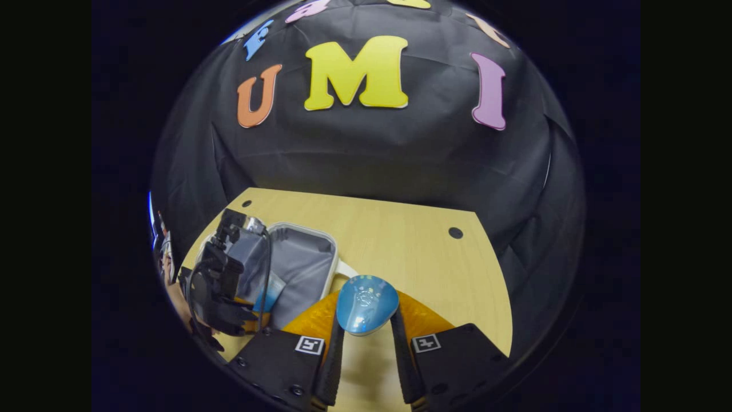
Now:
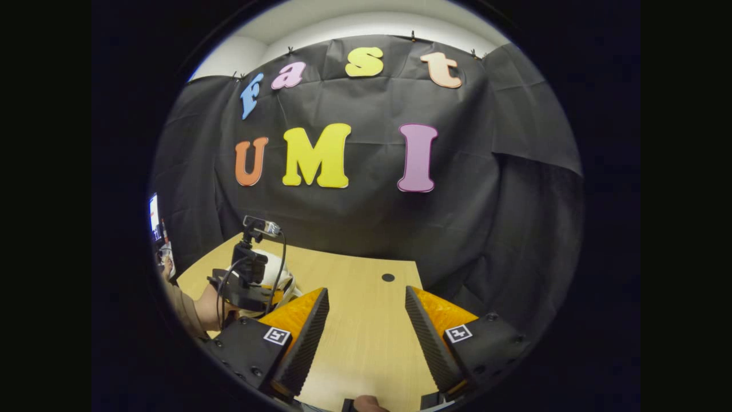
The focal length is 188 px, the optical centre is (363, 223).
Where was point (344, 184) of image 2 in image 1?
[402, 103]
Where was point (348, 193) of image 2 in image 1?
[407, 116]
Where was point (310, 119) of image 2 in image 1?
[345, 33]
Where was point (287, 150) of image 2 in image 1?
[311, 69]
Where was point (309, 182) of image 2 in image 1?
[346, 101]
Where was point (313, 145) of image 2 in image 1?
[352, 57]
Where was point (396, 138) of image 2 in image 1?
[465, 63]
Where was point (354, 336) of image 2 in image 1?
hidden
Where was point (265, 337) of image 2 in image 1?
on the gripper
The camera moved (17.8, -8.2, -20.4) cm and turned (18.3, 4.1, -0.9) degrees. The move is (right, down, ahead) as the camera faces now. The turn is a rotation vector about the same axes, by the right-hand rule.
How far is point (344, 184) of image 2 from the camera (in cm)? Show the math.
Same point in image 1: (402, 103)
Lens distortion: too large to triangulate
Depth ≈ 84.9 cm
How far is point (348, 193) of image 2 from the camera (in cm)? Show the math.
Same point in image 1: (407, 116)
Lens distortion: too large to triangulate
Depth ≈ 85.6 cm
